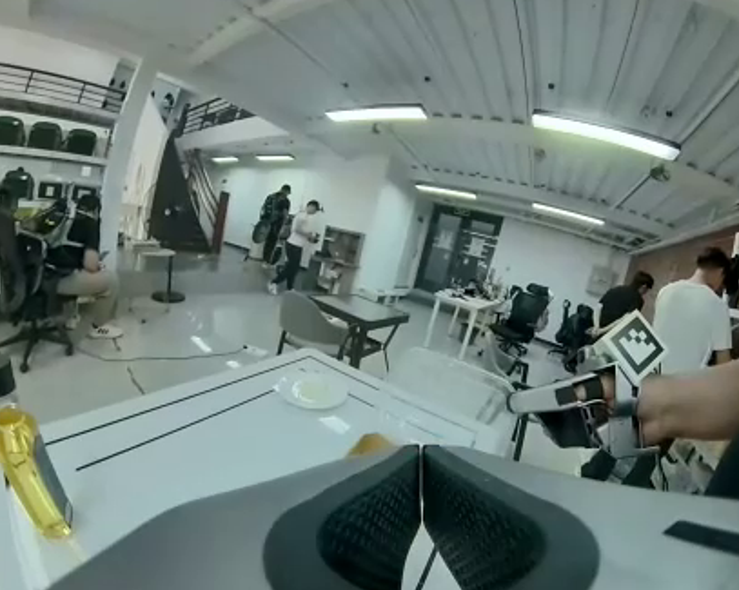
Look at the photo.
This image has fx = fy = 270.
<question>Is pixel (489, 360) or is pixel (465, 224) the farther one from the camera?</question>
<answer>Pixel (465, 224)</answer>
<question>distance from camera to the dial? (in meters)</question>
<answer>I don't see the dial anywhere in the frame.</answer>
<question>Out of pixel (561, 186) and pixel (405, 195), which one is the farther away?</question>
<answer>Pixel (405, 195)</answer>
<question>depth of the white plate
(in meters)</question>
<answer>Around 0.62 m</answer>
